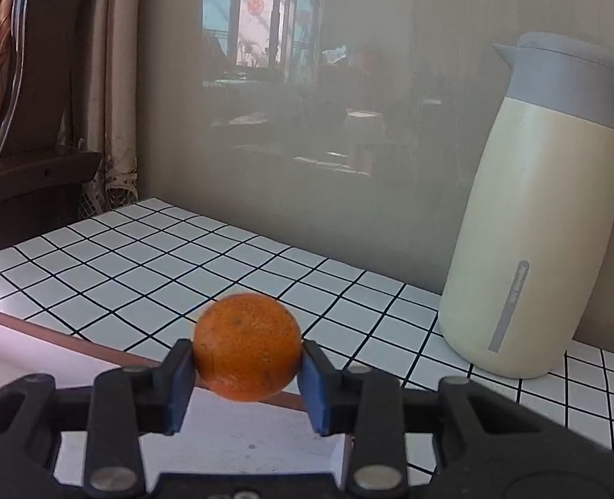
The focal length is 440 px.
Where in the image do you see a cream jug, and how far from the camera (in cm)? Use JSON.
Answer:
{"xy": [548, 227], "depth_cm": 29.4}

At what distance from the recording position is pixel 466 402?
3.27 inches

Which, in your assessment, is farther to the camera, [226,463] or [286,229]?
[286,229]

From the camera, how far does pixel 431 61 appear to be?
426mm

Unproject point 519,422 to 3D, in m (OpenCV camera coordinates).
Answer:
(0.042, 0.033, 0.076)

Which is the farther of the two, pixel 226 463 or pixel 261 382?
pixel 226 463

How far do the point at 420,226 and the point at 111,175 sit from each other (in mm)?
448

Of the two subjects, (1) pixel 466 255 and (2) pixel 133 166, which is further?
(2) pixel 133 166

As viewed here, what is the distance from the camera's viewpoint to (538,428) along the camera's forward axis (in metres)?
0.07

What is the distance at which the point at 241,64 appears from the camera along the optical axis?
52.7cm

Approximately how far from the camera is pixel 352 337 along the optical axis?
37.5 centimetres

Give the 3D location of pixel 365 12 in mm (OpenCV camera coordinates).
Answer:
(70, -254, 439)

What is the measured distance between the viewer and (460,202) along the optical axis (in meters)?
0.46

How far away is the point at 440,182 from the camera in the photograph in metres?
0.46

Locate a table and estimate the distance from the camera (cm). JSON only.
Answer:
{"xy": [199, 257], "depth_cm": 47.2}

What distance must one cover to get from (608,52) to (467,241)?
0.19 metres

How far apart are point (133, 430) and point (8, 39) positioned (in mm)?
629

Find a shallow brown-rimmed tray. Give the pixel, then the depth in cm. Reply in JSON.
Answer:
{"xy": [3, 351], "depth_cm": 25.7}

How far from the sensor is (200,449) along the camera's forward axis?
239mm

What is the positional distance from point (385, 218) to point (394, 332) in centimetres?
15.5
